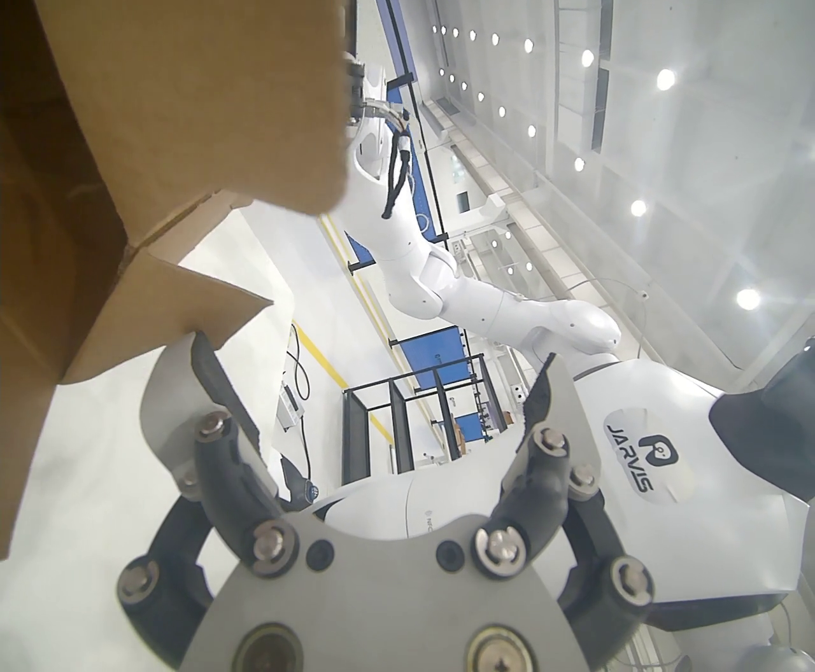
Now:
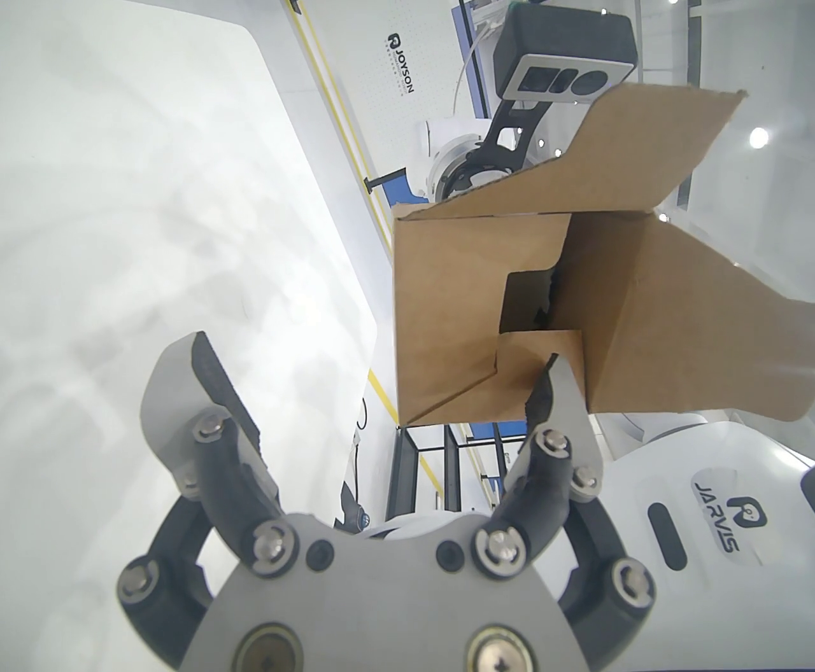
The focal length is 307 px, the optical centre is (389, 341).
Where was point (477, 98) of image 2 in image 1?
[390, 32]
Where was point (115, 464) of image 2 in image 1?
out of view
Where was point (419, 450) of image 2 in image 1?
[368, 410]
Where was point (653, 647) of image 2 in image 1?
hidden
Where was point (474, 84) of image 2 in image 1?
[386, 16]
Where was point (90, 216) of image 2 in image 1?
out of view
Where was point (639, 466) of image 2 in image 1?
hidden
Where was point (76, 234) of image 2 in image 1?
out of view
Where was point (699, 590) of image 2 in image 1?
[618, 531]
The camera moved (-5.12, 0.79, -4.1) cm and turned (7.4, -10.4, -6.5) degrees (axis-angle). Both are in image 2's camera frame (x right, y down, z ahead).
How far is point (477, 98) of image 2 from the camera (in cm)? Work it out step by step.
Same point in image 1: (390, 32)
Lens distortion: too large to triangulate
Depth ≈ 230.2 cm
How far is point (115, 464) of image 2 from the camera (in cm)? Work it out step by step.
Same point in image 1: out of view, so can't triangulate
Depth ≈ 19.3 cm
